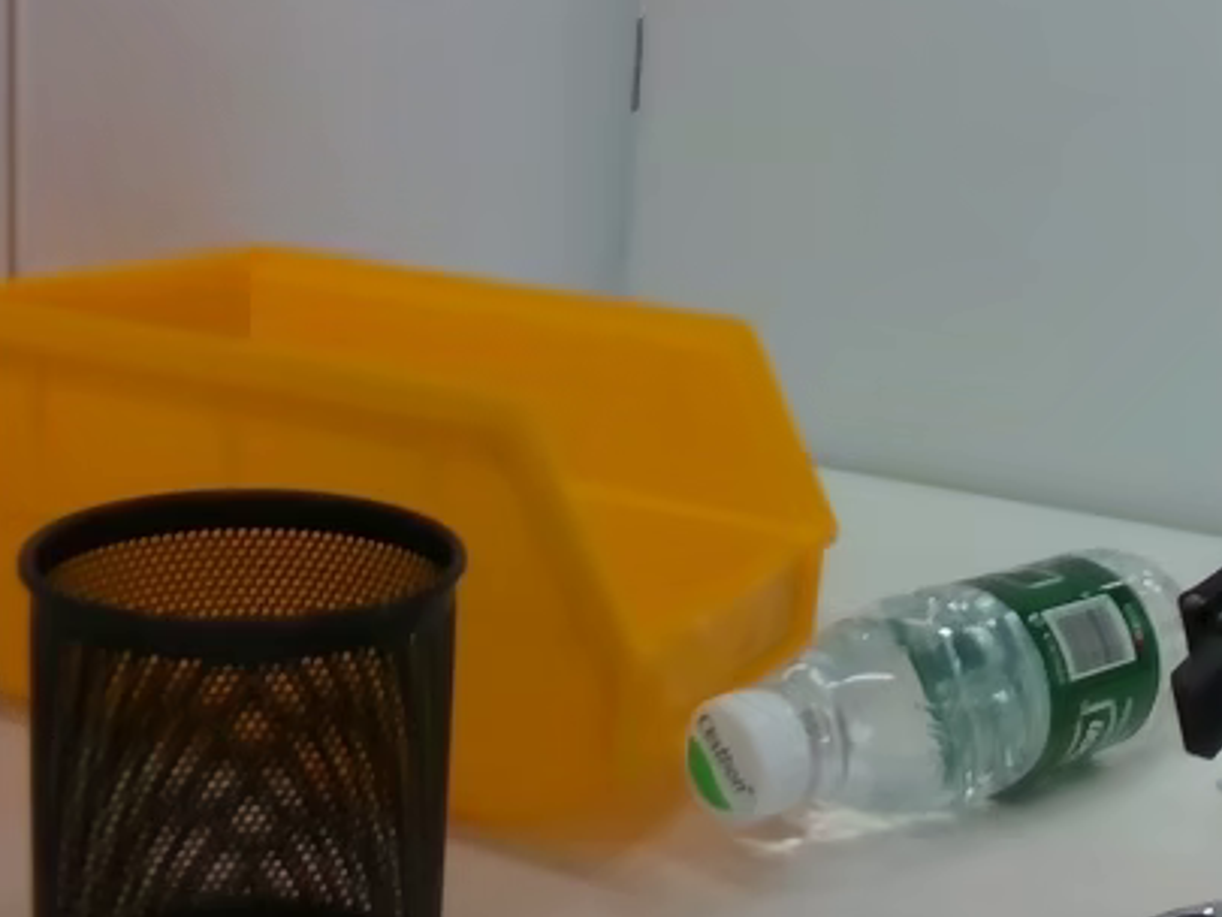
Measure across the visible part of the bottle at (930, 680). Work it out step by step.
True size ≈ 6.1 cm
Endpoints: (907, 592), (965, 810)
Apparent size = √((965 − 907)² + (810 − 592)²) = 226 px
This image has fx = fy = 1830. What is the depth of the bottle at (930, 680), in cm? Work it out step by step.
Depth = focal length × true size ÷ apparent size = 1830 × 6.1 ÷ 226 = 49.4 cm
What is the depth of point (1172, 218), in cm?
82.1
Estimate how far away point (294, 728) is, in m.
0.329
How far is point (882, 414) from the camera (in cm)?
88.5
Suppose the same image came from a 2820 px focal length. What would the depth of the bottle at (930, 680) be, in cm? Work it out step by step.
Depth = focal length × true size ÷ apparent size = 2820 × 6.1 ÷ 226 = 76.1 cm
